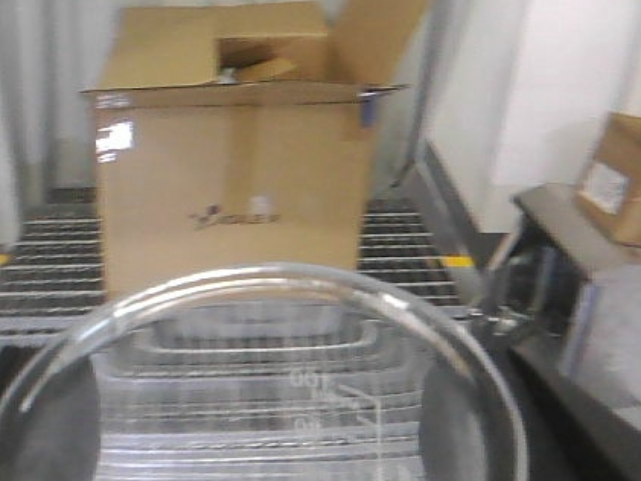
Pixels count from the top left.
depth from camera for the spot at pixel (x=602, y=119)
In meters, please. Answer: That's 1.86 m.
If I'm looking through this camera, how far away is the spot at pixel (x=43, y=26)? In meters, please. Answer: Somewhere near 1.73 m.
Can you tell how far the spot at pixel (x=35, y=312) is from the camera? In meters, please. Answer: Its depth is about 1.47 m.
